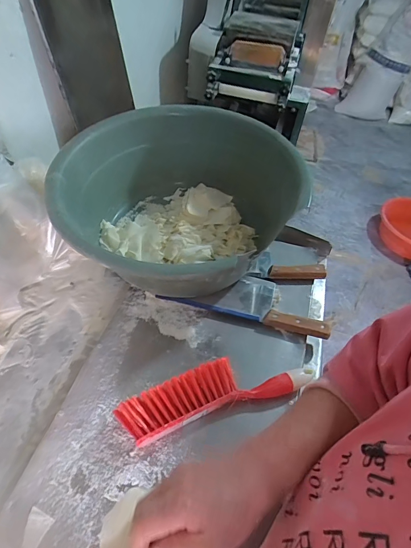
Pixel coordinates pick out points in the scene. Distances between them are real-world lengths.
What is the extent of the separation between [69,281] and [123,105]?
1.03 metres

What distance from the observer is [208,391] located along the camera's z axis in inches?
20.43

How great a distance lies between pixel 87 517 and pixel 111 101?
1.47 m

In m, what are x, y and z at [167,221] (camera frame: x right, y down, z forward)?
(-0.085, -0.116, 0.750)

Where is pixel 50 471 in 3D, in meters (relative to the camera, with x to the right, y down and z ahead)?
(-0.213, 0.270, 0.466)

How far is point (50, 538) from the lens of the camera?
16.52 inches

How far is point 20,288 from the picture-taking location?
66.7 cm

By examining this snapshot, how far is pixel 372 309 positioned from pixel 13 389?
168.0 centimetres

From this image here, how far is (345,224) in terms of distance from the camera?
236.7 centimetres

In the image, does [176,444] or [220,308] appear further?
[220,308]

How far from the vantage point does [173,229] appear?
72.2 cm

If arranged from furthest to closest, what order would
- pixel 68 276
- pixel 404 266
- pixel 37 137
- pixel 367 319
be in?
pixel 404 266, pixel 367 319, pixel 37 137, pixel 68 276

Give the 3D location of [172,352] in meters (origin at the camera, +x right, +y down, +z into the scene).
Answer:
(-0.058, 0.136, 0.590)

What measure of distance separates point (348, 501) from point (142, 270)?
34.4 cm

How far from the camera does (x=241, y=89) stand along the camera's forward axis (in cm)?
169.3

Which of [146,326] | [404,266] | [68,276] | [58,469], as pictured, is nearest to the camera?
[58,469]

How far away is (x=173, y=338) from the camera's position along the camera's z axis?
2.012 feet

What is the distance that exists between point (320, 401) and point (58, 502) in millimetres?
365

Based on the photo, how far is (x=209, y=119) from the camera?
727 mm

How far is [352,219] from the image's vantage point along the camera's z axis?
7.948 feet

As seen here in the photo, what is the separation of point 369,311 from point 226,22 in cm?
157.0

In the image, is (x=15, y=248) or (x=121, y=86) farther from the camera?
(x=121, y=86)

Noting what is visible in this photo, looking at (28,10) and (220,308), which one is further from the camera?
(28,10)
